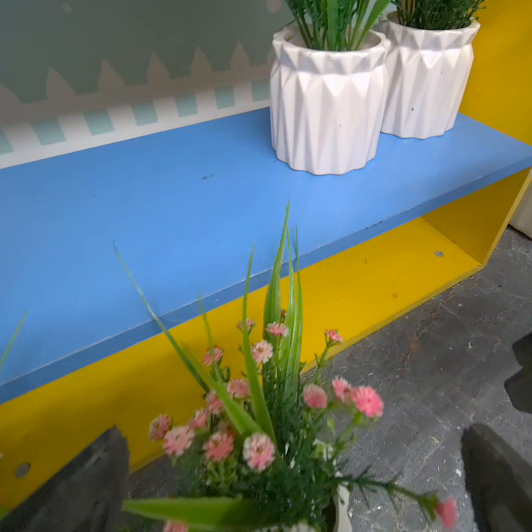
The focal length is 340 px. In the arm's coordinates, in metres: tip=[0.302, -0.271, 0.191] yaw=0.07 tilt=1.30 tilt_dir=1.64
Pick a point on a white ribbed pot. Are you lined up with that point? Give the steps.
White ribbed pot: at (326, 85)
Where the gripper would land if it went straight down: (290, 483)
Error right in the picture ≈ 0.022 m
Error up in the picture ≈ 0.205 m
Picture right, in the arm's axes = (cos(yaw), sin(yaw)) = (cos(0.07), sin(0.07)) = (0.998, 0.070)
Picture up, in the arm's axes = (-sin(yaw), cos(yaw)) = (-0.070, 0.998)
Move = error right × picture right + error up × picture up = 0.022 × (0.998, 0.070) + 0.205 × (-0.070, 0.998) = (0.008, 0.206) m
Goal = tip + move = (0.302, -0.271) + (0.008, 0.206) = (0.310, -0.065) m
Length of the move = √(0.008² + 0.206²) = 0.206 m
Lined up (within 0.02 m)? 0.206 ≥ 0.02, so no
